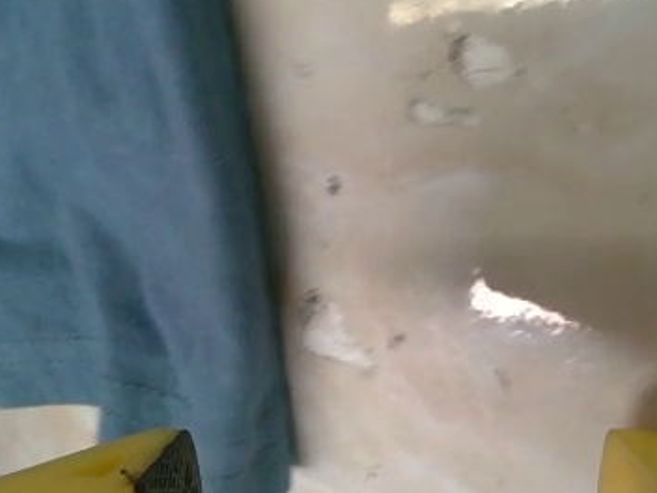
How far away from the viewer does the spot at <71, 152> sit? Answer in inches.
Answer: 6.1in
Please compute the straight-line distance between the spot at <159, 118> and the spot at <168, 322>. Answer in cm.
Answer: 4.0cm
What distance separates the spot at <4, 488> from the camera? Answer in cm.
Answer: 8.0cm
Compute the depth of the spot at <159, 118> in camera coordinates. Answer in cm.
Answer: 12.9cm
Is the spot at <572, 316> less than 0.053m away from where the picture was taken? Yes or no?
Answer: No
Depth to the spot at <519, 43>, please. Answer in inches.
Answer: 3.3in
